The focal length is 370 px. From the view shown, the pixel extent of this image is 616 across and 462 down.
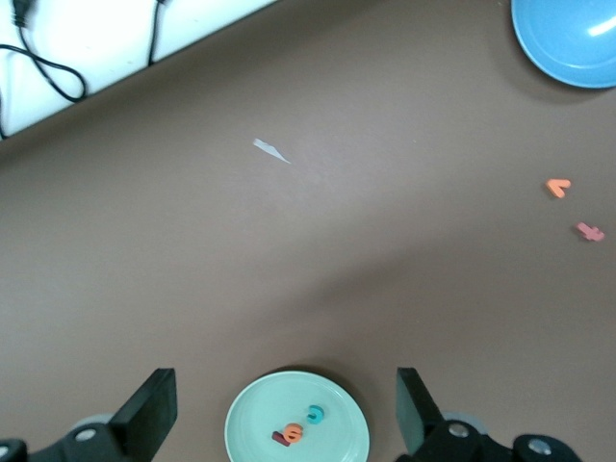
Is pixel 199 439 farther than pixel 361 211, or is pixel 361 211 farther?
pixel 199 439

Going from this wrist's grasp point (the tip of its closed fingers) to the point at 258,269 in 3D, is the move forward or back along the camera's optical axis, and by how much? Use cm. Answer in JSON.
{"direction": "forward", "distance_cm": 33.9}

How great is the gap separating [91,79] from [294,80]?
27.1cm

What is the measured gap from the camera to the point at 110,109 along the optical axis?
492 millimetres

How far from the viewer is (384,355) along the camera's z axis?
1.652 feet

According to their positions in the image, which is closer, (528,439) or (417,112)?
(528,439)

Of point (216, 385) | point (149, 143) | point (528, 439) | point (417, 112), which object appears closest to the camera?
point (528, 439)

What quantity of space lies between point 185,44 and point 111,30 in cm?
9.8

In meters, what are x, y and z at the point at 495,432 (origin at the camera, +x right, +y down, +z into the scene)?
(0.252, 0.270, 0.505)

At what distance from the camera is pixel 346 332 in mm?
504

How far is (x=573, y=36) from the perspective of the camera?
1.419 ft

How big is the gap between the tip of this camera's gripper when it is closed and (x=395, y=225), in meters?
0.346

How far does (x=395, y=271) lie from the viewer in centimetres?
48.8

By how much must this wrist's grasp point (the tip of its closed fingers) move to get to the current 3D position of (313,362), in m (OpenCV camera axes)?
(0.014, 0.113, 0.348)

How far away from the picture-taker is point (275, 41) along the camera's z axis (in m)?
0.465

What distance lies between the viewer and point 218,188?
19.42 inches

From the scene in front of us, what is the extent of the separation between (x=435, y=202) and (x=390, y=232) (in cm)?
6.8

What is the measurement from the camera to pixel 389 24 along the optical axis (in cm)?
45.2

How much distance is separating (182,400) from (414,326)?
1.138 ft

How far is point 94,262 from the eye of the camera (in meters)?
0.520

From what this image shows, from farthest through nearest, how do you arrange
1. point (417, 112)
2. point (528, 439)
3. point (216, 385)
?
point (216, 385) → point (417, 112) → point (528, 439)

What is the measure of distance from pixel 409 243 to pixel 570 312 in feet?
0.739

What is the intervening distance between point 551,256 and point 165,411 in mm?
491

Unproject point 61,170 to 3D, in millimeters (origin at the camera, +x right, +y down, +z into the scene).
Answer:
(-343, -89, 508)

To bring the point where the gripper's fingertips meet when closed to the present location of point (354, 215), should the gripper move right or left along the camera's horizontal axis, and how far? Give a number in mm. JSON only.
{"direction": "right", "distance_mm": 67}

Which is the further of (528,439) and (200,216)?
(200,216)

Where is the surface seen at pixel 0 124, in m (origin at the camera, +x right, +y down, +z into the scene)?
(-0.424, -0.151, 0.505)
